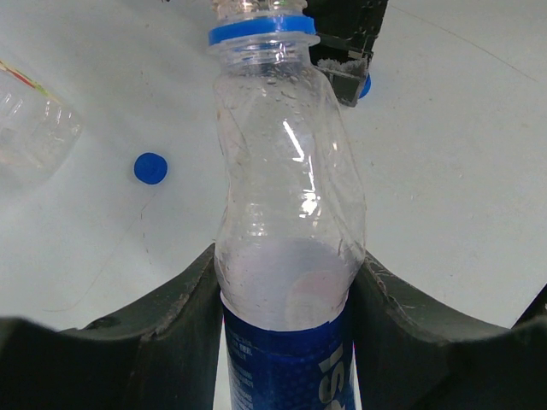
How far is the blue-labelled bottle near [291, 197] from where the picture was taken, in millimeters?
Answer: 97 mm
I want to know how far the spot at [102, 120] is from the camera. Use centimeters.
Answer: 40.6 cm
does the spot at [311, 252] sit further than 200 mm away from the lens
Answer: no
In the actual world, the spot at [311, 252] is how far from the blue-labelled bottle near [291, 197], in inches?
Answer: 0.6 in
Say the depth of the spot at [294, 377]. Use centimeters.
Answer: 10.2 cm
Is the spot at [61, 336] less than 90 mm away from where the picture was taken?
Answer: yes
